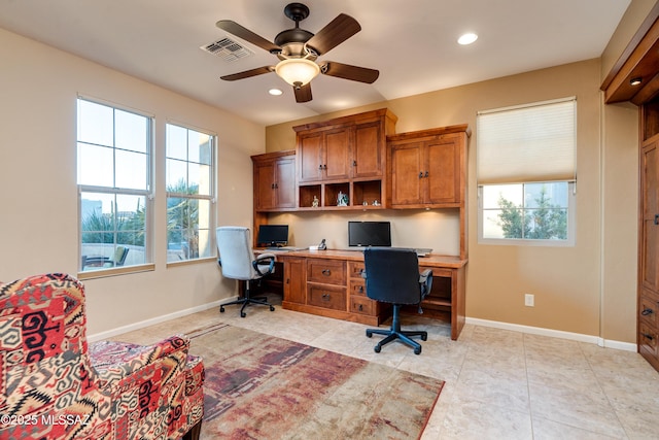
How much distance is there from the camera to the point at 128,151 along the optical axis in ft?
11.3

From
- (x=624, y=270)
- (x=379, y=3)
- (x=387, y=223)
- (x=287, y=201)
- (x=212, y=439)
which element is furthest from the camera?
(x=287, y=201)

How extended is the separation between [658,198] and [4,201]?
17.4ft

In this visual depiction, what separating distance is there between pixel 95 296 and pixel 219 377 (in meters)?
1.71

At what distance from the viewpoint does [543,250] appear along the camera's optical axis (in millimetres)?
3236

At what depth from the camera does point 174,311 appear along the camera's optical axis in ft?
12.6

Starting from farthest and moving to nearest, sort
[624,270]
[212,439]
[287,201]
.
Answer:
[287,201] → [624,270] → [212,439]

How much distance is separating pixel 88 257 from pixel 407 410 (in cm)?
324

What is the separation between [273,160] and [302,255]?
1692mm

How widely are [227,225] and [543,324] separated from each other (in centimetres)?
410

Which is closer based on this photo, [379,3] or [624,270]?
[379,3]

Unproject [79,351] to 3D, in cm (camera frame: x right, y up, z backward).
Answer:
(-85, -45, -106)

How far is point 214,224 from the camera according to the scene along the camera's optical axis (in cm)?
441

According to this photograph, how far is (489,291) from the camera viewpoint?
3490 millimetres

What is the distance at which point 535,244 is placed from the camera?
327 cm

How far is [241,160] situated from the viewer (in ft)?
15.8

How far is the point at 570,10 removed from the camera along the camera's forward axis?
2.32m

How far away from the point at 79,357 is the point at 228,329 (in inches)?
98.5

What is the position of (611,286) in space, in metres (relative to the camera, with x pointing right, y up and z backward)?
(2.65, -0.63, -2.92)

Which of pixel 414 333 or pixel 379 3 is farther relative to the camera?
pixel 414 333

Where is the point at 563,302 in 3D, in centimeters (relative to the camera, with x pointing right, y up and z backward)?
(238, -84, -314)

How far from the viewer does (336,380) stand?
2342mm

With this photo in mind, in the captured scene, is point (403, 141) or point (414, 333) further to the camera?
point (403, 141)
